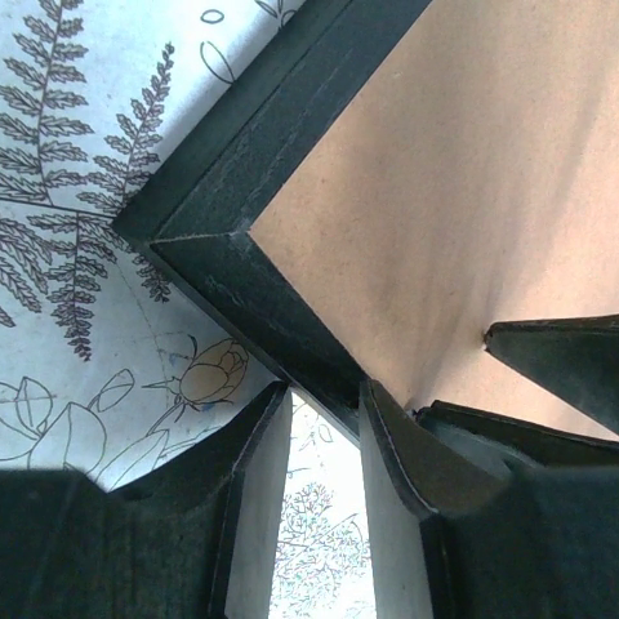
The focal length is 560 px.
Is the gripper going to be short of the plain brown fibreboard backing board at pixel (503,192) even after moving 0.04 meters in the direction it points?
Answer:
Yes.
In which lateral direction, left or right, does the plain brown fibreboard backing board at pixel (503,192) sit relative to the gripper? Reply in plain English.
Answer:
The plain brown fibreboard backing board at pixel (503,192) lies to the gripper's right.
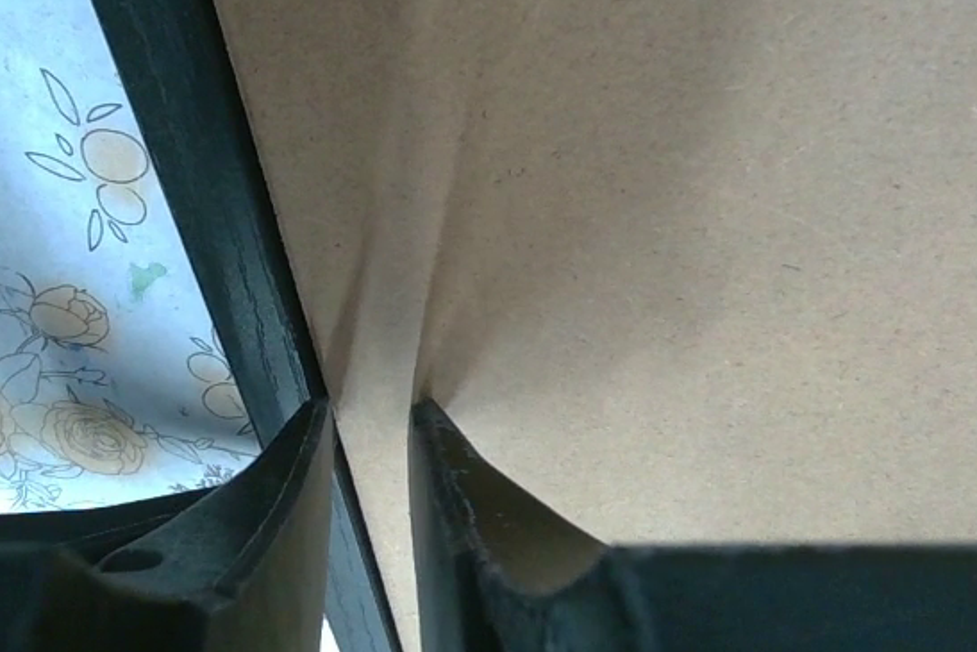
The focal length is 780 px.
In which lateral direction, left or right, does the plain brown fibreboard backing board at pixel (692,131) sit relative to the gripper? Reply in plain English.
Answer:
The plain brown fibreboard backing board at pixel (692,131) lies to the gripper's right.
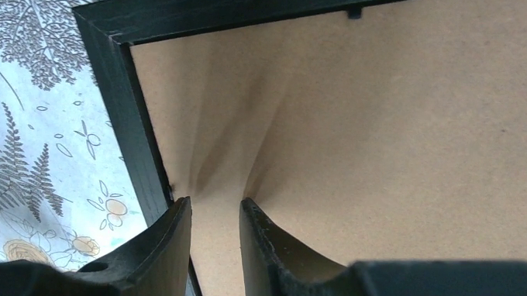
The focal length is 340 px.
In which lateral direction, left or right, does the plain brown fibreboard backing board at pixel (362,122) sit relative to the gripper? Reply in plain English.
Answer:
The plain brown fibreboard backing board at pixel (362,122) lies to the gripper's right.
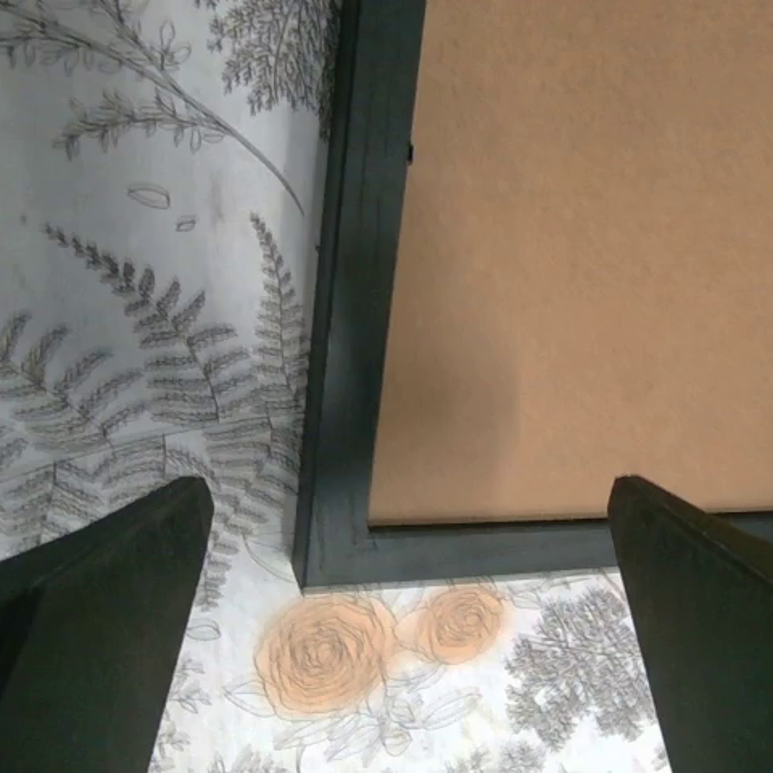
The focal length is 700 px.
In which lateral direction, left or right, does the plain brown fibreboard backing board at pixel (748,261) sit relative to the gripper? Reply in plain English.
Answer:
The plain brown fibreboard backing board at pixel (748,261) lies to the gripper's right.
